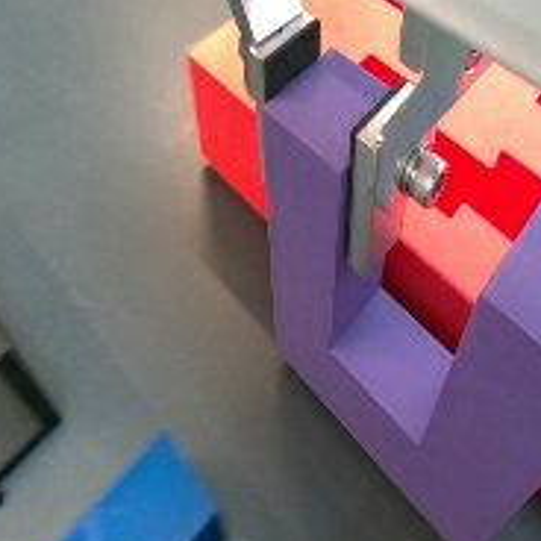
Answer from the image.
Question: Which is nearer in depth, the spot at pixel 377,248 or the spot at pixel 521,4? Reply in plain English.
Answer: Closer: the spot at pixel 521,4

Question: Is the spot at pixel 239,101 farther from the camera than the spot at pixel 327,83?
Answer: yes

Question: Give me the depth of the spot at pixel 468,451. Round it. Reply in plain English.
Answer: Estimated at 0.13 meters.

Question: The spot at pixel 324,104 — depth? Round it. Reply in plain English.
Answer: Depth: 0.13 meters.

Question: Looking at this photo, what's the depth of the spot at pixel 518,98? Round it. Reply in plain English.
Answer: About 0.22 meters.

Question: Quick check: how far is the spot at pixel 521,4 from the spot at pixel 239,101? Round it. Reply in plain English.
Answer: My estimate is 0.16 meters.

